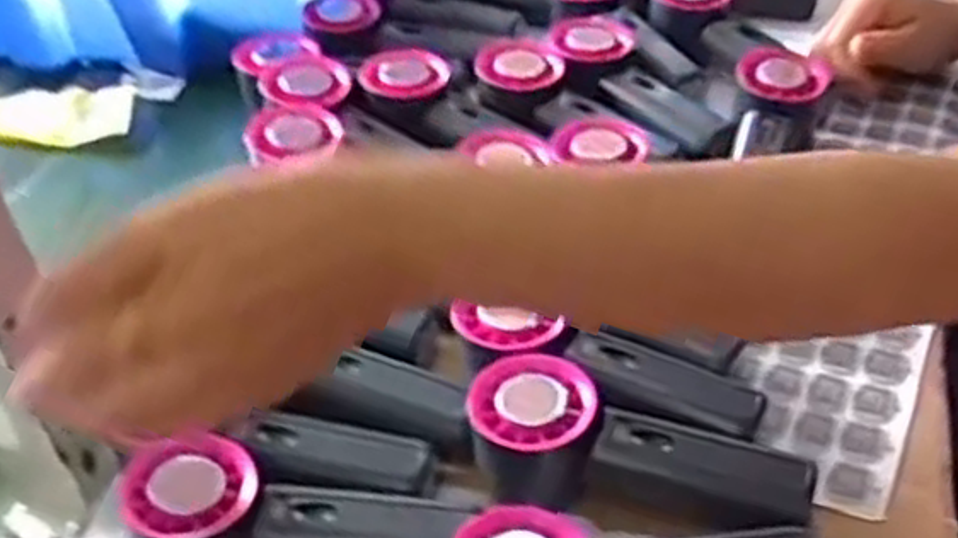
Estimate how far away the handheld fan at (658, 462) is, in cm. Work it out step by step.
Opposite edges: (468, 428), (811, 467)
Actual size ~ 15.9 cm
Apparent size = sqrt((811 - 468)**2 + (467 - 428)**2) = 345 px
Focal length ~ 1120 px
Depth = focal length * actual size / apparent size = 1120 * 15.9 / 345 = 51.6 cm
